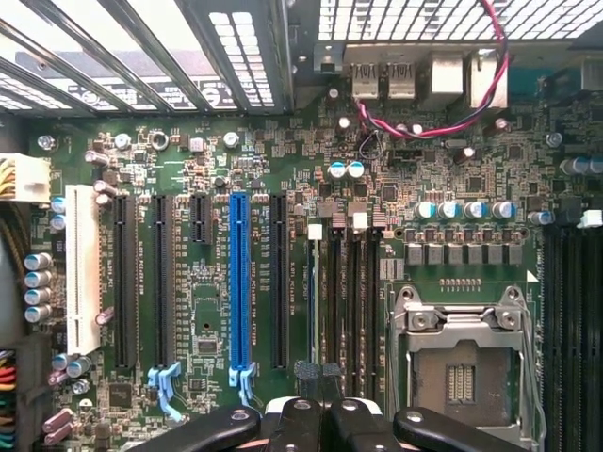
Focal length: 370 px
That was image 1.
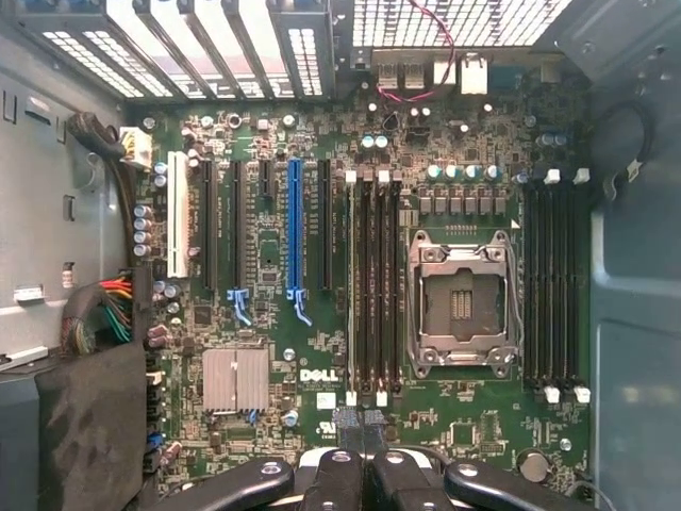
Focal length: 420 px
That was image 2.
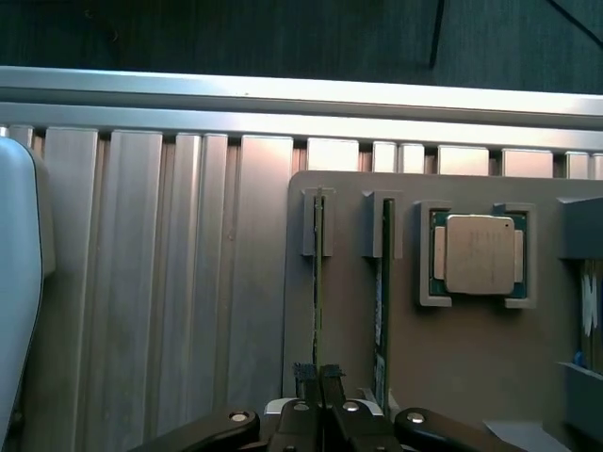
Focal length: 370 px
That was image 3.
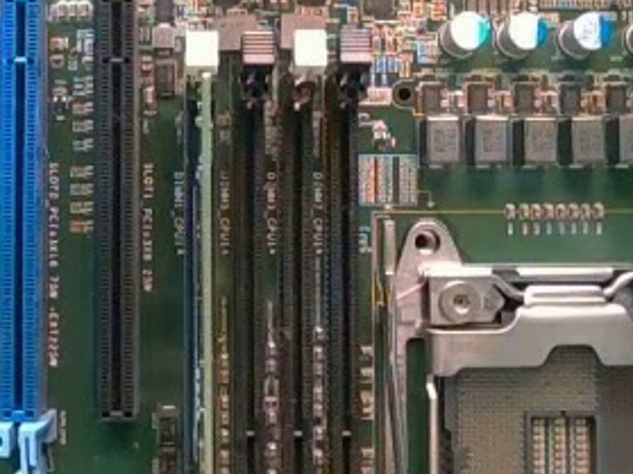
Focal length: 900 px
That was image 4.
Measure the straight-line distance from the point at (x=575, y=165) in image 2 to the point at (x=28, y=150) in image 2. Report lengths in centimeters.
33.6 cm

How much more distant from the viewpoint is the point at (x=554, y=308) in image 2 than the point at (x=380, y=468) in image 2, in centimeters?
19.9 cm

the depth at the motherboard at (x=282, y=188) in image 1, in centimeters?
19.8 cm

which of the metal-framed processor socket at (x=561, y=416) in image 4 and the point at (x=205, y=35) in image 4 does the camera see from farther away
the metal-framed processor socket at (x=561, y=416) in image 4

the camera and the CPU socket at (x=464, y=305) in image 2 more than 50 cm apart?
nope

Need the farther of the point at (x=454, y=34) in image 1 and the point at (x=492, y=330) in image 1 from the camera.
the point at (x=492, y=330) in image 1

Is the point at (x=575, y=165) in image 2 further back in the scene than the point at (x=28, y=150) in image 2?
yep

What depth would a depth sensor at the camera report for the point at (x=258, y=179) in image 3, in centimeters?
22.3 cm

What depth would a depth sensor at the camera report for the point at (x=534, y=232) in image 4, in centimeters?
20.7 cm

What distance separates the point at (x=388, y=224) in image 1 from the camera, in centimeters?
19.7 cm

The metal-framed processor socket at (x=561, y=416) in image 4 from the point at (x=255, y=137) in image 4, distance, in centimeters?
8.9 cm

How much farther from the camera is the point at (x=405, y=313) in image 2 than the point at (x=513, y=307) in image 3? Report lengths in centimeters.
9.5 cm

